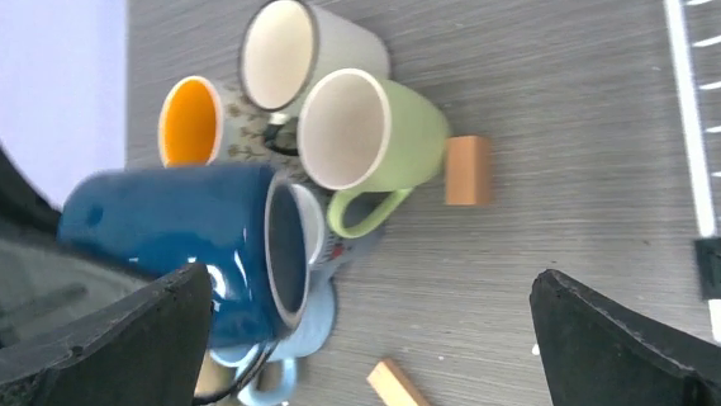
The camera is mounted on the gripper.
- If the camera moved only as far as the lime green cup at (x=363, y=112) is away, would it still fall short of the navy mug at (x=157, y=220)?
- No.
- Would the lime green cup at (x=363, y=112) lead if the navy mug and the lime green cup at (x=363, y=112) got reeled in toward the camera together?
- No.
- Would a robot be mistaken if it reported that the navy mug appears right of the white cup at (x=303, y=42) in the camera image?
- Yes.
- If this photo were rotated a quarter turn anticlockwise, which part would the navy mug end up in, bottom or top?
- Bottom.
